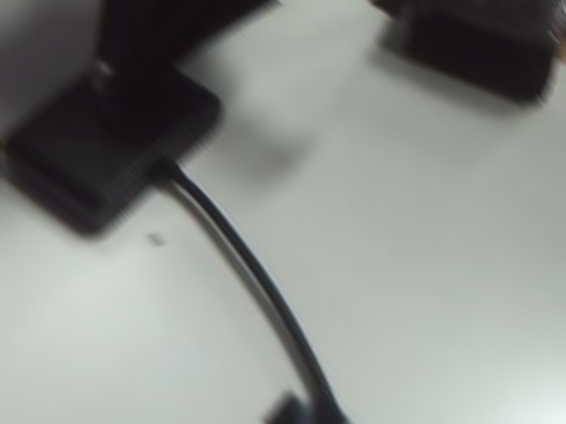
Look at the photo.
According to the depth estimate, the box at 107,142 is 31 cm from the camera.
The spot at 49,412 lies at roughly 28 cm from the camera.
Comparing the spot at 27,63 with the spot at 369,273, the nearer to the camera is the spot at 369,273.
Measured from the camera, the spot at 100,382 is 28 cm away.
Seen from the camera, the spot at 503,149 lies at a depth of 34 cm.
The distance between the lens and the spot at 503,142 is 34 cm.
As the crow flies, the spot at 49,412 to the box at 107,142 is 10 cm.
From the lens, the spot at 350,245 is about 31 cm away.
